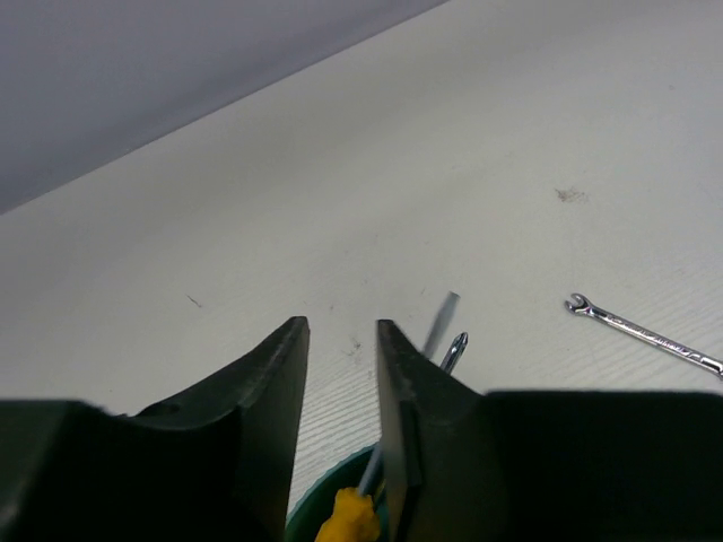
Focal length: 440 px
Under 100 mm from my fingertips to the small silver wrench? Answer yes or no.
No.
